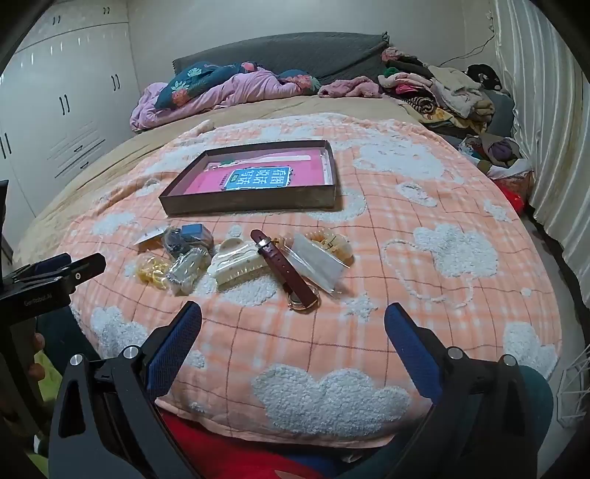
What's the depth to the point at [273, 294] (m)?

0.247

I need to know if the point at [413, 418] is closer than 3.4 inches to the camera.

nope

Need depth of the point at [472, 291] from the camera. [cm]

21.3

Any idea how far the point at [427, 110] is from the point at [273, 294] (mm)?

1675

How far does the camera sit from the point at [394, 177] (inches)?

15.7

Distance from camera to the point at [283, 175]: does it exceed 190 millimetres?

yep

